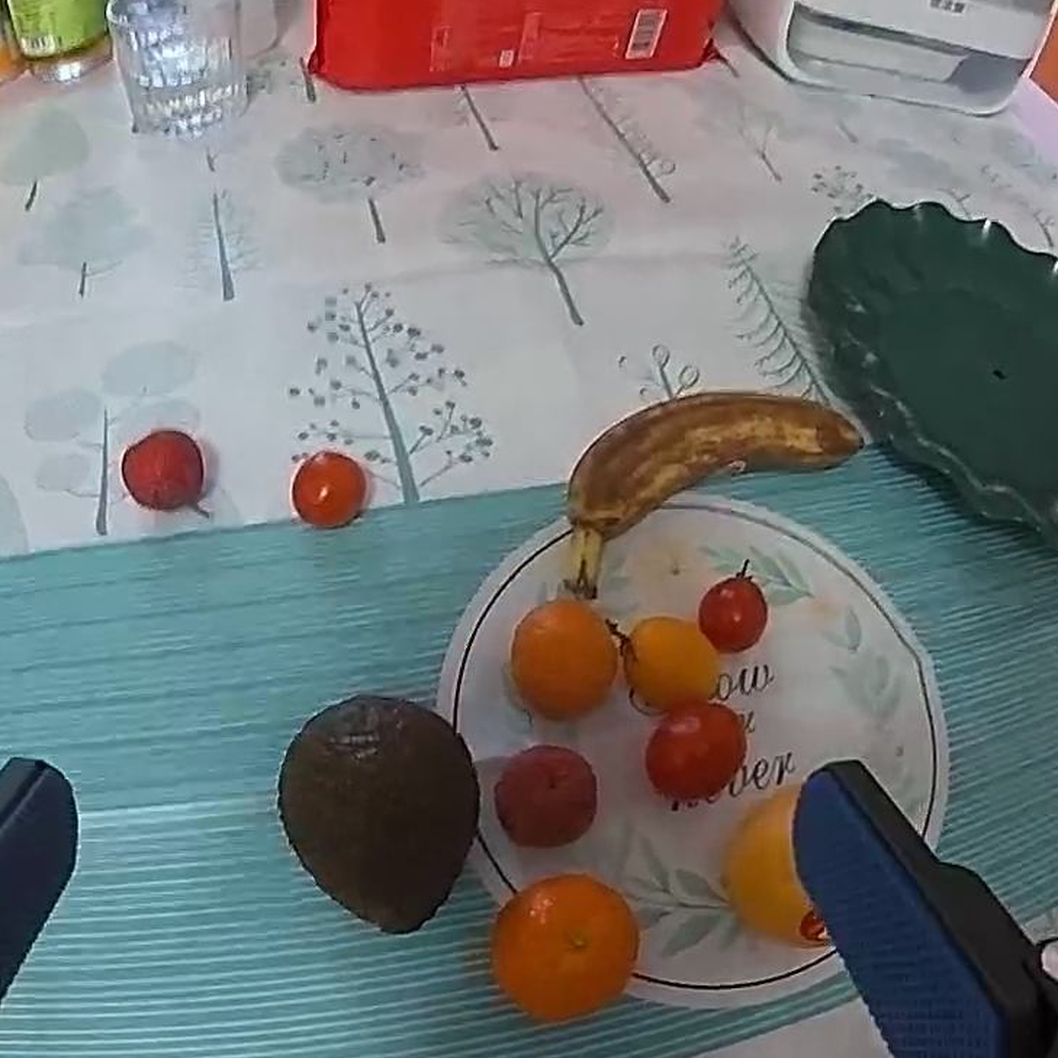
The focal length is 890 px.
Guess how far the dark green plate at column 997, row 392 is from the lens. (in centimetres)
Depth: 40 cm.
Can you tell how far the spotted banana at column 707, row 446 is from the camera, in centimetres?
Depth: 35 cm.
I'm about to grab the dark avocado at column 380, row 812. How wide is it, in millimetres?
Around 63 mm, I'd say.
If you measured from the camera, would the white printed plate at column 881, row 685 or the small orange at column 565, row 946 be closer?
It's the small orange.
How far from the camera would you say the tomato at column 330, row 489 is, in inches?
Its depth is about 13 in.
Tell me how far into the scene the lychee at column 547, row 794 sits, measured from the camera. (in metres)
Looks like 0.27 m.
